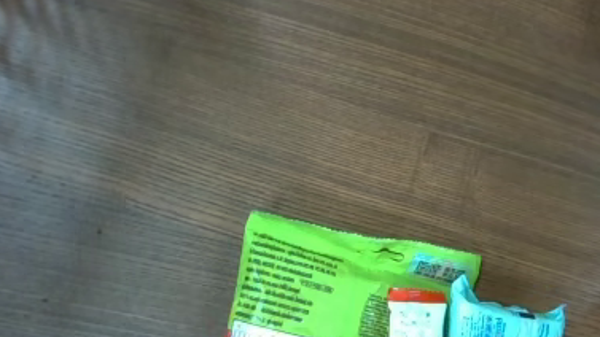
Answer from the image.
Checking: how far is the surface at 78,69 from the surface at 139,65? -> 3.2cm
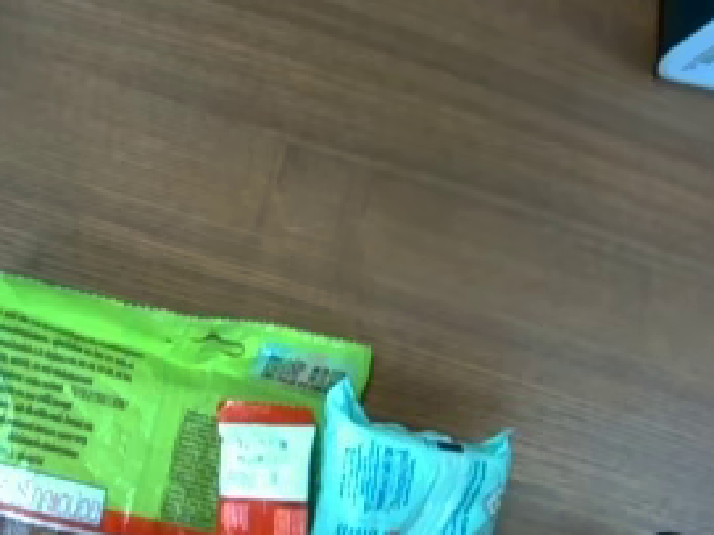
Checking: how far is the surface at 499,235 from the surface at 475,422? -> 7.6cm
